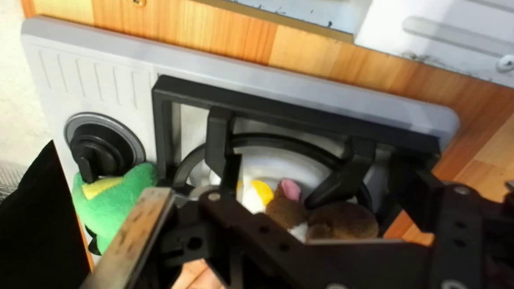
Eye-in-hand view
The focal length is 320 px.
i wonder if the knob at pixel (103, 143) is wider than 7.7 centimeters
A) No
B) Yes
A) No
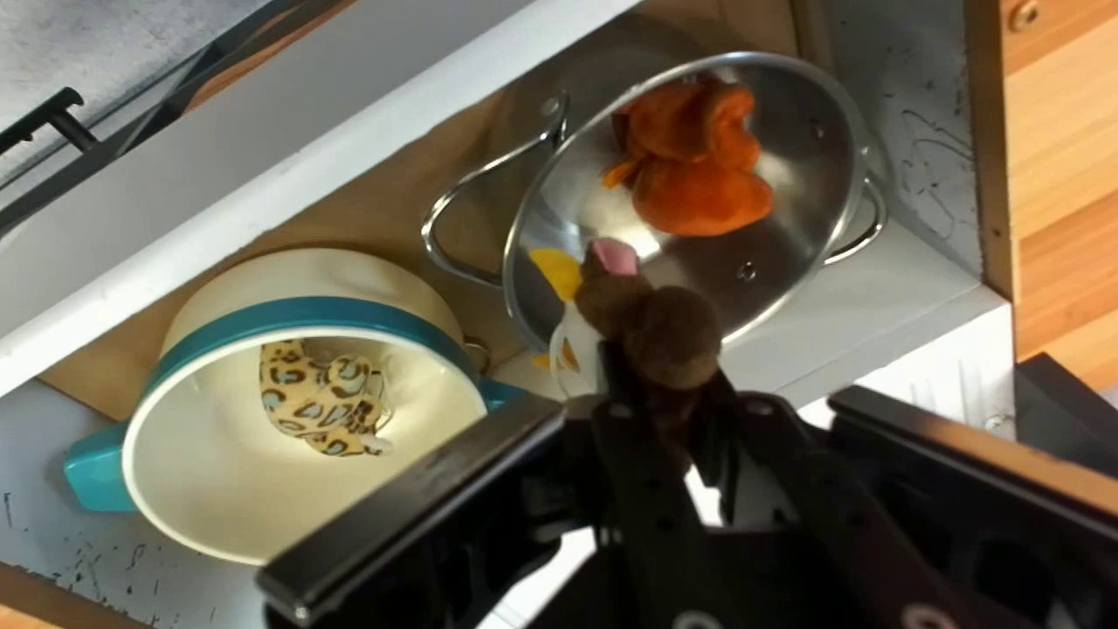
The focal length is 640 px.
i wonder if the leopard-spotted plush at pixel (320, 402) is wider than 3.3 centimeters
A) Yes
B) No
A) Yes
